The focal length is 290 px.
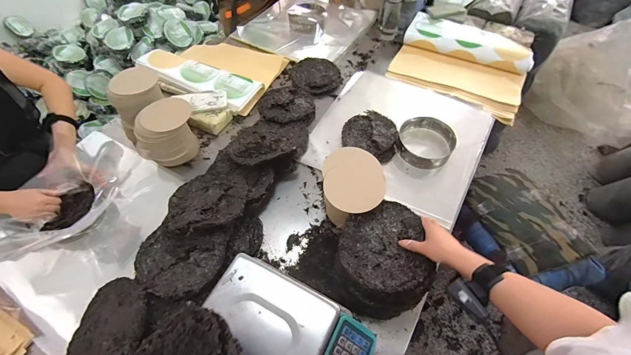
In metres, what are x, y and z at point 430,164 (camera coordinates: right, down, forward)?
(0.339, -0.038, 0.851)

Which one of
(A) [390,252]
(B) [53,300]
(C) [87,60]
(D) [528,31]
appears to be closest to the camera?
(A) [390,252]

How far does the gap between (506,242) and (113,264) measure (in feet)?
3.970

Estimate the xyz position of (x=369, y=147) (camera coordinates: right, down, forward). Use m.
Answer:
(0.172, -0.095, 0.912)

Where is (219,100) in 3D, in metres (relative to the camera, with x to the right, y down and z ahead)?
(-0.324, -0.259, 0.973)

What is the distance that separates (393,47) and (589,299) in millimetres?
1421

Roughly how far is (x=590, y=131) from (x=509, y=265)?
53.18 inches

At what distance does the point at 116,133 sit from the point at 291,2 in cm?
114.3

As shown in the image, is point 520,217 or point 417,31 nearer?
point 520,217

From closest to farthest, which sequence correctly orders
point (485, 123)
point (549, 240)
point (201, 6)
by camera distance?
point (549, 240), point (485, 123), point (201, 6)

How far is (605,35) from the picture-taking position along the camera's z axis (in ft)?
5.083

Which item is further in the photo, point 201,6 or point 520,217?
point 201,6

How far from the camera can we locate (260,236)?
761mm

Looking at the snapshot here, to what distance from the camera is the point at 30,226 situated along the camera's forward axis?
728 millimetres

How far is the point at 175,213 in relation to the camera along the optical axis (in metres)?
0.696

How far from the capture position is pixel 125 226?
2.820 ft

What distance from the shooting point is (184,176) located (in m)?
0.883

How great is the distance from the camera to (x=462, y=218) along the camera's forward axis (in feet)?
3.421

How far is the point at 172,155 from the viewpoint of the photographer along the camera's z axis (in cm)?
82.1

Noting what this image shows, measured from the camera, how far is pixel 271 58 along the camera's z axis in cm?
119.9

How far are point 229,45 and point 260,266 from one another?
3.477ft

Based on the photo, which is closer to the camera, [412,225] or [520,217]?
[412,225]

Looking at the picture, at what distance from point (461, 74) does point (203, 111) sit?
0.972 m
